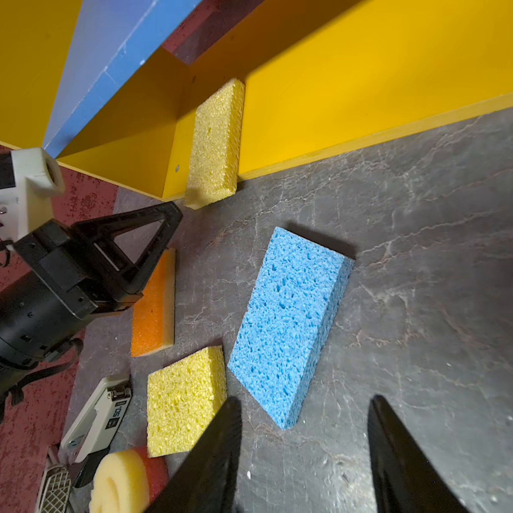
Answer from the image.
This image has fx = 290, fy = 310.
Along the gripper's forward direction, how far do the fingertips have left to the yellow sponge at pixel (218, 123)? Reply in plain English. 10.7 inches forward.
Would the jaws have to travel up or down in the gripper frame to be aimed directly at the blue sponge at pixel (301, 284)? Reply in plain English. For pointing at the blue sponge at pixel (301, 284), the required vertical shift in the tool frame is down.
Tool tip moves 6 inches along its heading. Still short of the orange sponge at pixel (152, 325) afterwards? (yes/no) Yes
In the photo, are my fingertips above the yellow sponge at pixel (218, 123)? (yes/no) No.
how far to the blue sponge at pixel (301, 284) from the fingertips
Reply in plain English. Distance is 4.8 inches.
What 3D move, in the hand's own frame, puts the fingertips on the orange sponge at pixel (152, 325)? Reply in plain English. The fingertips will meet the orange sponge at pixel (152, 325) after a gripper-frame move of 6.8 inches to the left, 5.2 inches down and 7.8 inches forward.
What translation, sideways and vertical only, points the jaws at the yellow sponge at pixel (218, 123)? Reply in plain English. I'd say 3.5 inches to the left and 2.5 inches up.
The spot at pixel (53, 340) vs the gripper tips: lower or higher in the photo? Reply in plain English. In the photo, the spot at pixel (53, 340) appears higher than the gripper tips.
